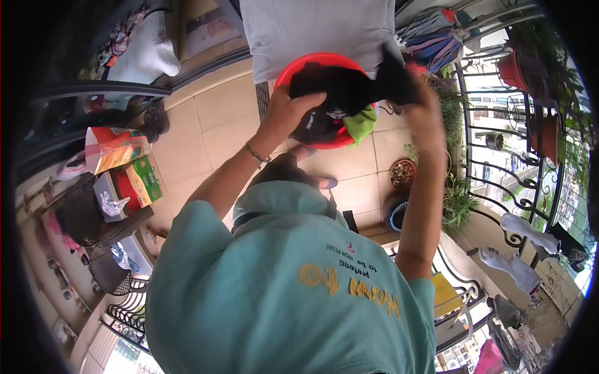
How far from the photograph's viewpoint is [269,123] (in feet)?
0.86

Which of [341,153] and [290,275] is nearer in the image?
[290,275]

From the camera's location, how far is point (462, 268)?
91.0 cm

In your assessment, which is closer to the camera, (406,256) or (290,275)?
(290,275)

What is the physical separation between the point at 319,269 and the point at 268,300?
0.238 ft

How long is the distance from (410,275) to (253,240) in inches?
12.59

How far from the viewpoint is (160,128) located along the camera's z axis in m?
1.15

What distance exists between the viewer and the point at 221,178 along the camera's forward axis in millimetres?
283

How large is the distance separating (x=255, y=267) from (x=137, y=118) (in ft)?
6.03

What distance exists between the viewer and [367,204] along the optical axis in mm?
1474

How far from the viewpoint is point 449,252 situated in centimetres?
110.1

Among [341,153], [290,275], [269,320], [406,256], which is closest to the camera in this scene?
[269,320]

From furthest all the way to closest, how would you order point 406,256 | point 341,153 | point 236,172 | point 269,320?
point 341,153 → point 406,256 → point 236,172 → point 269,320

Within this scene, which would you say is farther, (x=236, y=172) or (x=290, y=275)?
(x=236, y=172)

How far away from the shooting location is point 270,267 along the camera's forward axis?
0.589 feet

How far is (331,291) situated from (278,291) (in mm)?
57

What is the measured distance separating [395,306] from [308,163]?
4.003 ft

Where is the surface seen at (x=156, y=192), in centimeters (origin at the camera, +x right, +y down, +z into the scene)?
(-142.2, 0.0, 137.3)

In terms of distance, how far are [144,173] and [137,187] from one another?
0.470 ft

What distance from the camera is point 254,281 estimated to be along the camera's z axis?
159 mm

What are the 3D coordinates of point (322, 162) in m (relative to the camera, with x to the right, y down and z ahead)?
(0.095, -0.214, 1.353)

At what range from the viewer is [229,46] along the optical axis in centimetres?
94.7

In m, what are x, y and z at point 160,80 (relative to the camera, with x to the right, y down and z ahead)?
(-1.107, -0.837, 0.920)
